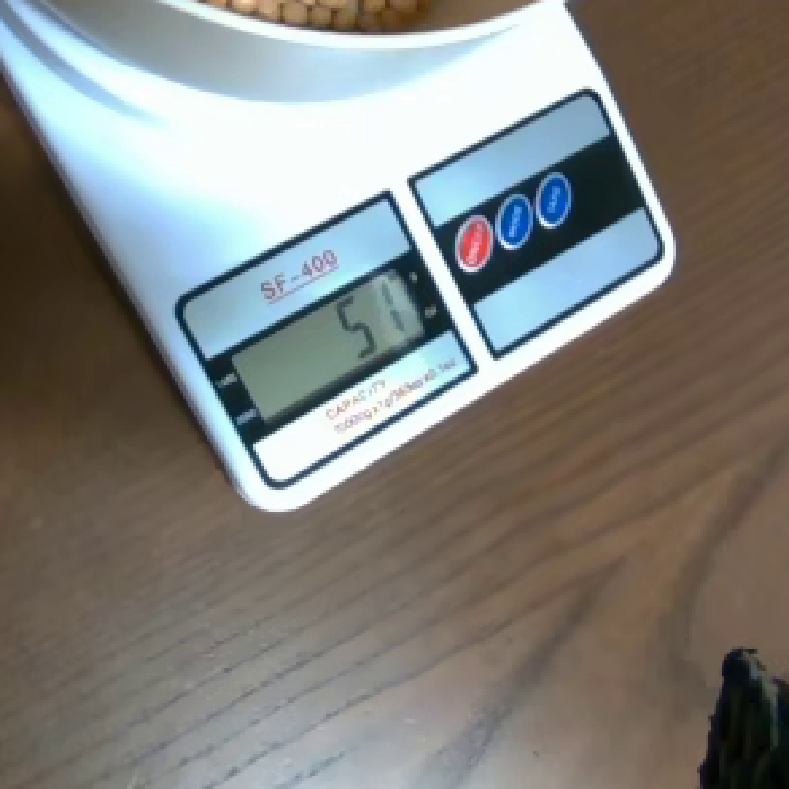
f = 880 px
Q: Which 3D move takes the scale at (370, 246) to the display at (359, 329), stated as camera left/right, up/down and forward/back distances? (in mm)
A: 3 left / 22 down / 1 back
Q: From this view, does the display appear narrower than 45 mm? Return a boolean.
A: true
